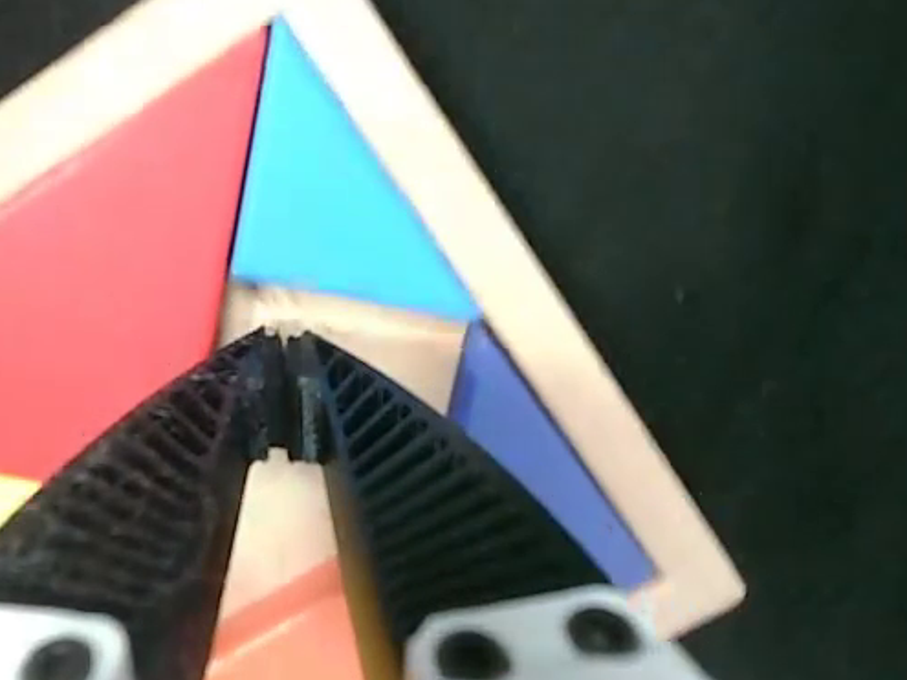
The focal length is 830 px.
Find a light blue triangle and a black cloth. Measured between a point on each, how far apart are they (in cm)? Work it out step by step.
Light blue triangle: at (330, 224), depth ≈ 11.7 cm
Black cloth: at (667, 21), depth ≈ 11.1 cm
Offset across the image ≈ 5.2 cm
Depth offset = 11.7 - 11.1 = 0.6 cm
Total distance = √(offset across the image² + depth offset²) = √(5.2² + 0.6²) = 5.2 cm
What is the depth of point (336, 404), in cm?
11.3
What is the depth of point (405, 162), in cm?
11.5
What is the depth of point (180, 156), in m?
0.113
